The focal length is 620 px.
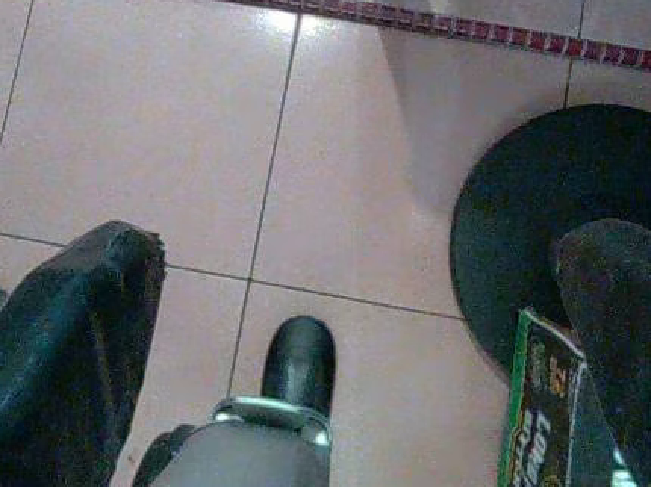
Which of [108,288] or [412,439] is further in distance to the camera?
[412,439]

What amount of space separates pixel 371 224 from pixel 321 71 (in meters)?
0.174

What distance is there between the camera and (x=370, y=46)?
0.648 metres

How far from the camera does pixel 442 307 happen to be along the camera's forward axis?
65.4cm

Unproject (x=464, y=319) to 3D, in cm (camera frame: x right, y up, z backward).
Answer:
(14.8, -8.0, -65.9)

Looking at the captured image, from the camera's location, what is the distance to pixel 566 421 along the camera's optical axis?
0.492 m

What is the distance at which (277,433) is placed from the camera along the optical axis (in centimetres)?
26.5

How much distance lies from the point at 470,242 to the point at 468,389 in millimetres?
156

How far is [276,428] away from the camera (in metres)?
0.273

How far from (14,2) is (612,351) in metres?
0.731

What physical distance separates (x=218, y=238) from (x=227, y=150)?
0.094 meters

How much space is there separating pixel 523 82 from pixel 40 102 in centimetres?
52.6

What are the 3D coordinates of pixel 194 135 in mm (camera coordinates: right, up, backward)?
(-141, 117, -645)

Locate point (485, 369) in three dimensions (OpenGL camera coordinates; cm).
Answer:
(17.0, -13.3, -66.0)

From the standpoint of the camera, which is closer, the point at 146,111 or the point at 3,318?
the point at 3,318

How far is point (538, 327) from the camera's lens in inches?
22.72

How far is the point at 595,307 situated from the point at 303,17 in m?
0.618

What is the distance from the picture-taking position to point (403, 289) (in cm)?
65.2

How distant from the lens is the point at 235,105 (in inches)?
25.43

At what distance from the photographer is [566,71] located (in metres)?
0.653

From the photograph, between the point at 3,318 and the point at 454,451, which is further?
the point at 454,451
